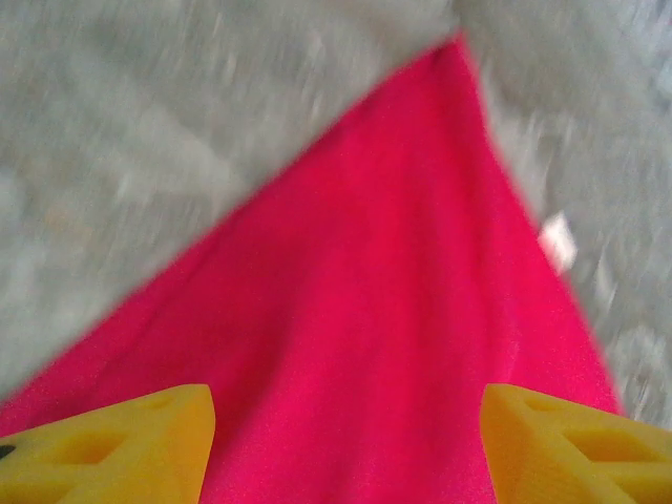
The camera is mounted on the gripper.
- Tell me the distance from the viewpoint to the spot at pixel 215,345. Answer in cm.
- Approximately 16.7 centimetres.
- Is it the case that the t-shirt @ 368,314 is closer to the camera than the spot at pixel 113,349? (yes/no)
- No
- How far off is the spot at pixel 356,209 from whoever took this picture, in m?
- 0.186 metres from the camera.
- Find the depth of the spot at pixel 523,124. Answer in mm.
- That's 219 millimetres.
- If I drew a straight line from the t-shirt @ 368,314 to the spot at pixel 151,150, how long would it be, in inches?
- It comes to 4.5 inches.
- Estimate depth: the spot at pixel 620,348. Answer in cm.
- Around 26.0 centimetres.
